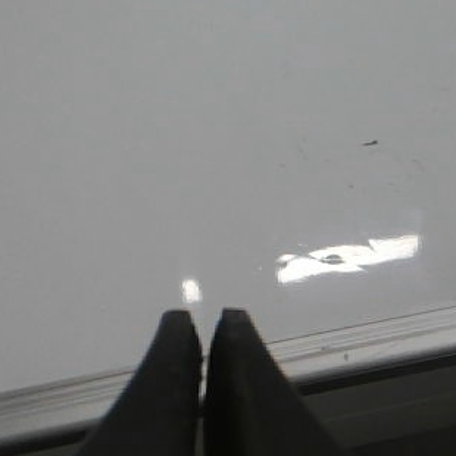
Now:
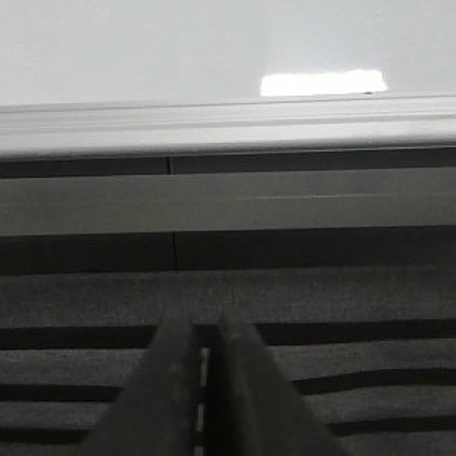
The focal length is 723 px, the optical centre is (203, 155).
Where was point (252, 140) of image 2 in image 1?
hidden
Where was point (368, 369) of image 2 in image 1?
out of view
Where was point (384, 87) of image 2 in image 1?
hidden
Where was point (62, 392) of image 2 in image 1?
out of view
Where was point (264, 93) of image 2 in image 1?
hidden
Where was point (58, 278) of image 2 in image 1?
out of view
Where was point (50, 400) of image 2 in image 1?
out of view
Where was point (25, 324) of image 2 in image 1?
out of view
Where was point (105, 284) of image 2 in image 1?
out of view
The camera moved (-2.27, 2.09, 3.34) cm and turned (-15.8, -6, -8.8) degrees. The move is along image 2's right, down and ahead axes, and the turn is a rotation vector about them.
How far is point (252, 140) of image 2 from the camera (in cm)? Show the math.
In image 1: hidden, so can't triangulate
Depth by eye ≈ 26.7 cm
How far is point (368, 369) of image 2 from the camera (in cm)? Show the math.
In image 1: out of view, so can't triangulate
Depth by eye ≈ 38.5 cm
